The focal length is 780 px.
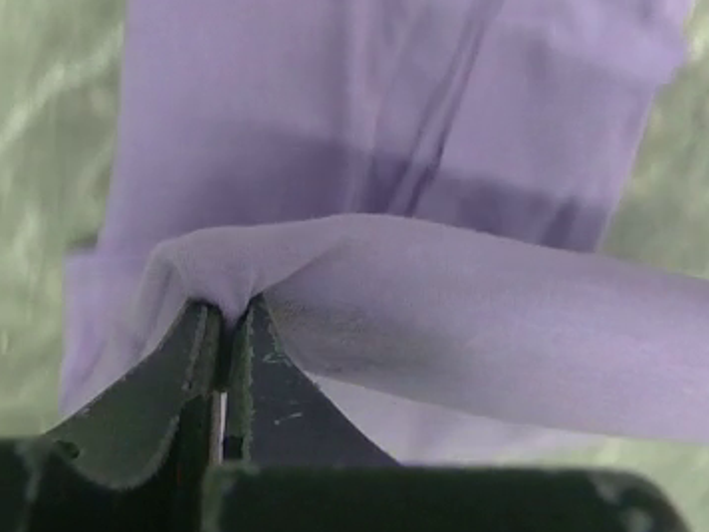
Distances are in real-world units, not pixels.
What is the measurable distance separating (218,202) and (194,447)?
0.654ft

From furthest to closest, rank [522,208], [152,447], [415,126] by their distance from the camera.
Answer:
1. [522,208]
2. [415,126]
3. [152,447]

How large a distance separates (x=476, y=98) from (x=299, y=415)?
22.5cm

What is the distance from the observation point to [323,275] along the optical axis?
0.170 m

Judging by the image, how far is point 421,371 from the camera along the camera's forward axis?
181 mm

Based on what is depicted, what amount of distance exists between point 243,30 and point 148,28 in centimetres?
3.2

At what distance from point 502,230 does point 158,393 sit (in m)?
0.243

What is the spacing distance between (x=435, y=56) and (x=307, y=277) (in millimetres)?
141

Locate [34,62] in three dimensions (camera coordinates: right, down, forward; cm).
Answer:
(-10.1, -6.4, 23.4)

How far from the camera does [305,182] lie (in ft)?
0.917

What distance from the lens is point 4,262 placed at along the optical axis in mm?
262

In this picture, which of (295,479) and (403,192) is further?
(403,192)

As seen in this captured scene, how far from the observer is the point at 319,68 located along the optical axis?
266mm

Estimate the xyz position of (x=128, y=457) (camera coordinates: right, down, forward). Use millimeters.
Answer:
(-21, 18, 72)

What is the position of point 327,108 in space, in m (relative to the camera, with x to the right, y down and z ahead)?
(-0.010, -0.055, 0.272)

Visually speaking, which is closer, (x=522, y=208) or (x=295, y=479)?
(x=295, y=479)

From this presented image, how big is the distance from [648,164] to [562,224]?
0.161ft

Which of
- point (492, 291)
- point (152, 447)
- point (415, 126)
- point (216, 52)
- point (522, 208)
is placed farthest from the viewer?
point (522, 208)

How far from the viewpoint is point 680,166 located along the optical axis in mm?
350

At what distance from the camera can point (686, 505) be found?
481 millimetres

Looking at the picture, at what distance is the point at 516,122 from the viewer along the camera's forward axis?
0.303 m

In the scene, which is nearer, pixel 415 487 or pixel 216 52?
pixel 415 487

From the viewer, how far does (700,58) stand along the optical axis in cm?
32.5
